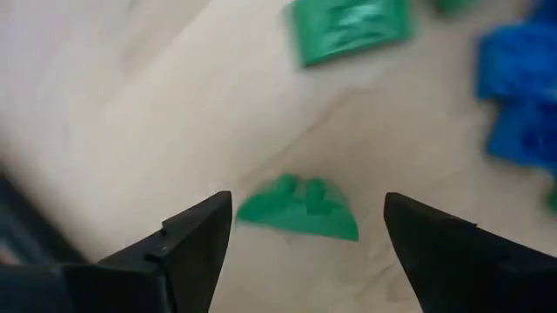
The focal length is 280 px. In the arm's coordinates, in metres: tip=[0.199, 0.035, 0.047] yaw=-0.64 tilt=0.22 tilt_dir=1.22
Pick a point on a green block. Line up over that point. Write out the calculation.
Green block: pixel (300, 209)
Where the gripper would land: (304, 175)
Gap right in the image: about -0.003 m
Gap up in the image: about -0.013 m
Image right, in the arm's axes = (cos(yaw), sin(yaw)) = (cos(-0.64), sin(-0.64)) = (0.802, -0.597)
Image up, in the arm's axes = (-sin(yaw), cos(yaw)) = (0.597, 0.802)
Move = gap right * image right + gap up * image up = -0.003 * (0.802, -0.597) + (-0.013) * (0.597, 0.802) = (-0.010, -0.009) m
Target = tip + move = (0.199, 0.035) + (-0.010, -0.009) = (0.189, 0.026) m
Distance to move = sqrt((-0.010)^2 + (-0.009)^2) = 0.013 m
Lined up to begin with (within 0.02 m)? 0.013 < 0.02, so yes
